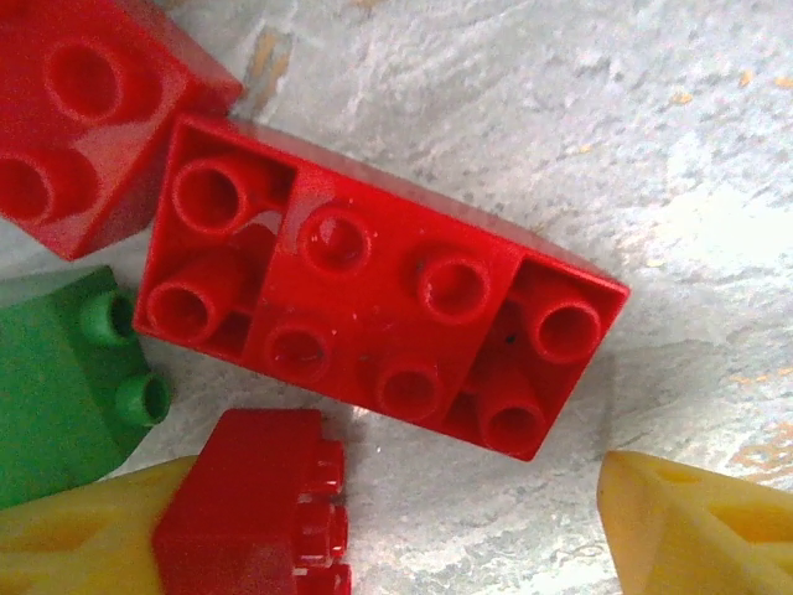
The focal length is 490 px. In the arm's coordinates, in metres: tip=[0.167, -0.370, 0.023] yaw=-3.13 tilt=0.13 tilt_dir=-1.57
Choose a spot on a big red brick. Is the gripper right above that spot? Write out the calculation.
Big red brick: at (372, 304)
Where the gripper would land: (409, 459)
Error right in the picture ≈ -0.005 m
Error up in the picture ≈ 0.040 m
Picture right, in the arm's axes = (cos(yaw), sin(yaw)) = (cos(-3.13), sin(-3.13)) = (-1.000, -0.012)
Picture up, in the arm's axes = (-sin(yaw), cos(yaw)) = (0.012, -1.000)
Move = error right · picture right + error up · picture up = -0.005 · (-1.000, -0.012) + 0.040 · (0.012, -1.000) = (0.005, -0.040) m
Target = tip + move = (0.167, -0.370) + (0.005, -0.040) = (0.172, -0.410) m
Length of the move = √(0.005² + (-0.040)²) = 0.040 m
Lined up (within 0.02 m)? 0.040 ≥ 0.02, so no
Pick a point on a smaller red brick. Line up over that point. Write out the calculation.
Smaller red brick: at (255, 502)
Where the gripper would land: (409, 459)
Error right in the picture ≈ -0.022 m
Error up in the picture ≈ 0.012 m, after correcting for the viewing angle (in raw pixels, the point is below the landing spot)
Picture right, in the arm's axes = (cos(yaw), sin(yaw)) = (cos(-3.13), sin(-3.13)) = (-1.000, -0.012)
Picture up, in the arm's axes = (-sin(yaw), cos(yaw)) = (0.012, -1.000)
Move = error right · picture right + error up · picture up = -0.022 · (-1.000, -0.012) + 0.012 · (0.012, -1.000) = (0.022, -0.012) m
Target = tip + move = (0.167, -0.370) + (0.022, -0.012) = (0.189, -0.382) m
Length of the move = √(0.022² + (-0.012)²) = 0.025 m
Lined up already (within 0.02 m)? 0.025 ≥ 0.02, so no
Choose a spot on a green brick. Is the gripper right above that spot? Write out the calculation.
Green brick: at (68, 386)
Where the gripper would land: (409, 459)
Error right in the picture ≈ -0.053 m
Error up in the picture ≈ 0.026 m
Picture right, in the arm's axes = (cos(yaw), sin(yaw)) = (cos(-3.13), sin(-3.13)) = (-1.000, -0.012)
Picture up, in the arm's axes = (-sin(yaw), cos(yaw)) = (0.012, -1.000)
Move = error right · picture right + error up · picture up = -0.053 · (-1.000, -0.012) + 0.026 · (0.012, -1.000) = (0.053, -0.025) m
Target = tip + move = (0.167, -0.370) + (0.053, -0.025) = (0.220, -0.395) m
Length of the move = √(0.053² + (-0.025)²) = 0.059 m
Lined up (within 0.02 m)? 0.059 ≥ 0.02, so no
